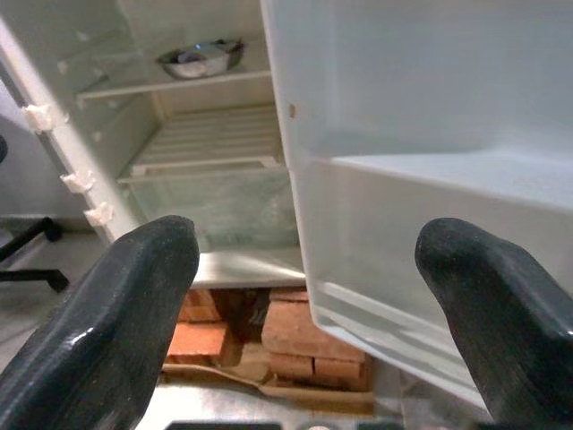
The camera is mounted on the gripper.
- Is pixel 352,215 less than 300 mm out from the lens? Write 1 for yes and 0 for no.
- 0
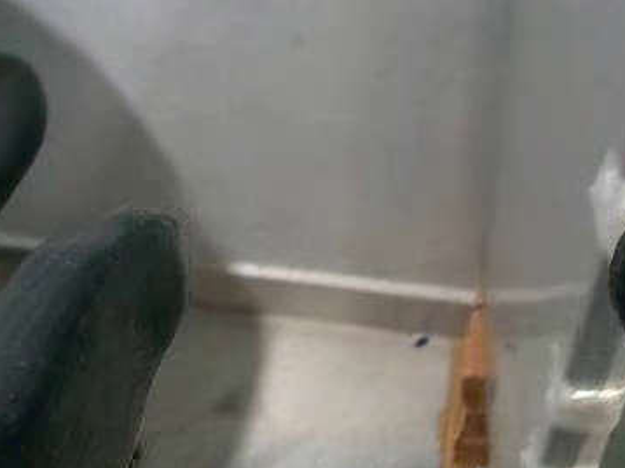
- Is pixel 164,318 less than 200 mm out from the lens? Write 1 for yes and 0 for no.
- 1
